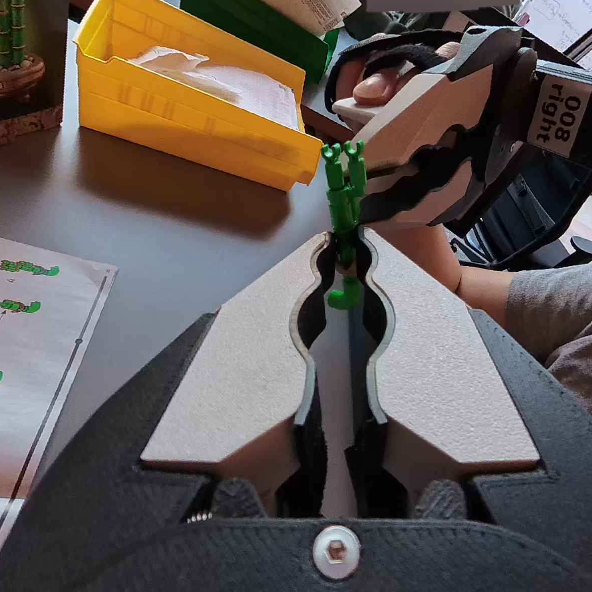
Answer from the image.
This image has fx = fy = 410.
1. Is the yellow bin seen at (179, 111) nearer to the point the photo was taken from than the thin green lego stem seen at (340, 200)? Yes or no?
No
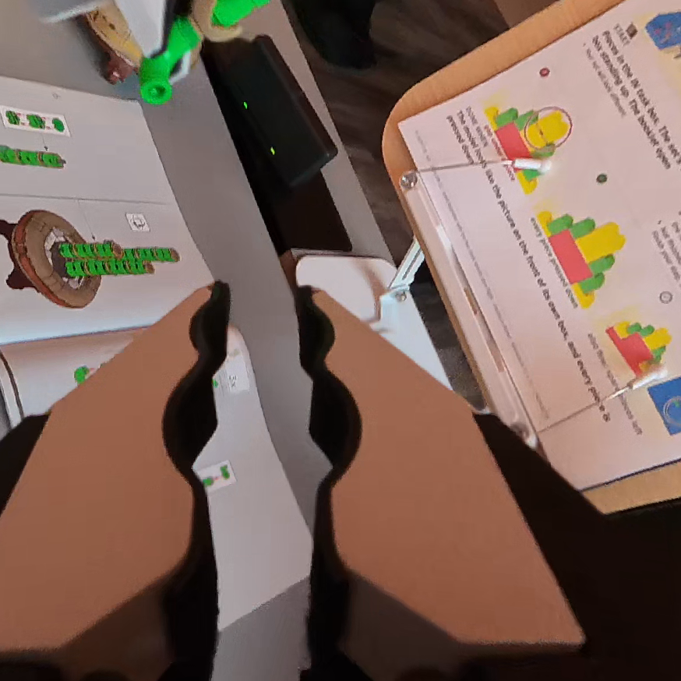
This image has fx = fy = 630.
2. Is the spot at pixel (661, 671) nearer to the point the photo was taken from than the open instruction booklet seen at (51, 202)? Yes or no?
Yes
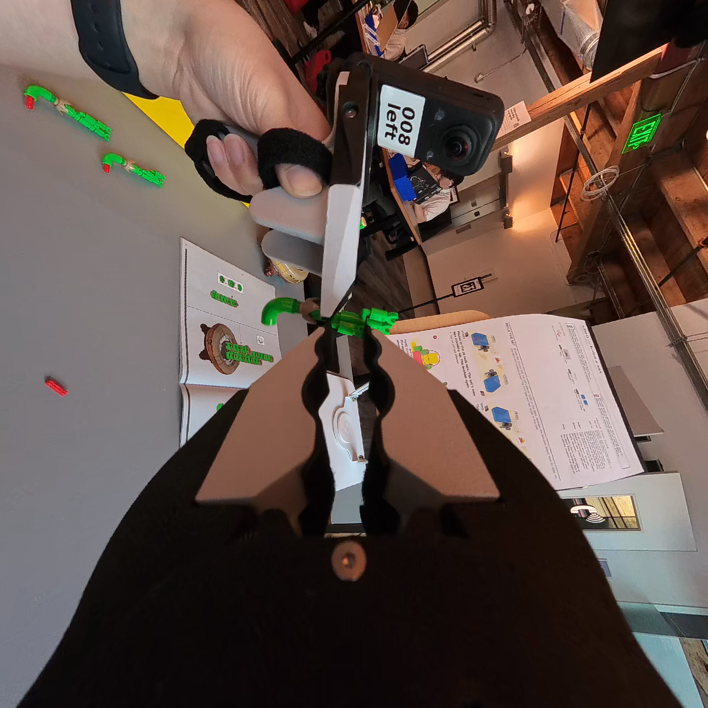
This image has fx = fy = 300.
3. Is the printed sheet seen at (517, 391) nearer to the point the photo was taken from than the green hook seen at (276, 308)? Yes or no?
No
